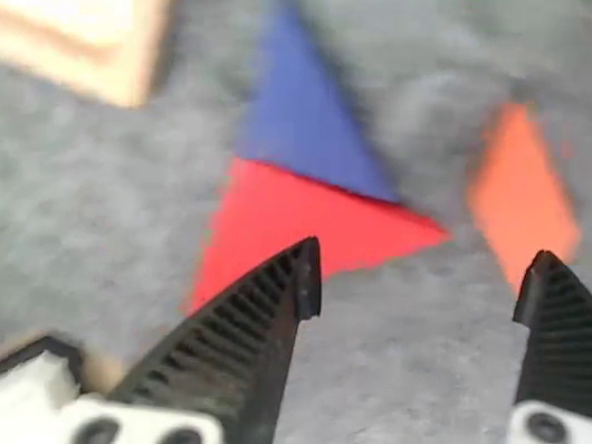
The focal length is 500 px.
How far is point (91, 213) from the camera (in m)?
0.177
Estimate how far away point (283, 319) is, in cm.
10.5
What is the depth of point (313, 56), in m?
0.146
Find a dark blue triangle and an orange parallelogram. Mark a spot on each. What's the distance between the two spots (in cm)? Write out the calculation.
Dark blue triangle: pixel (297, 97), depth ≈ 15.1 cm
Orange parallelogram: pixel (523, 192), depth ≈ 16.7 cm
Gap in the image plane ≈ 7.9 cm
Depth gap = 16.7 − 15.1 = 1.6 cm
Total distance = √(gap in the image plane² + depth gap²) = √(7.9² + 1.6²) = 8.1 cm
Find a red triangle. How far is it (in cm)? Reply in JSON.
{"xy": [315, 226], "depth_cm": 16.9}
